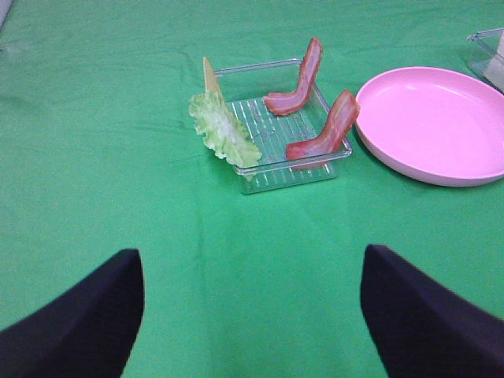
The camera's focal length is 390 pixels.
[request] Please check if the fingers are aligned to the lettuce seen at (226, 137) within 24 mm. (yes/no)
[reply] no
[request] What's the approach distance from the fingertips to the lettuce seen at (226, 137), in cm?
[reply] I'd say 31.3 cm.
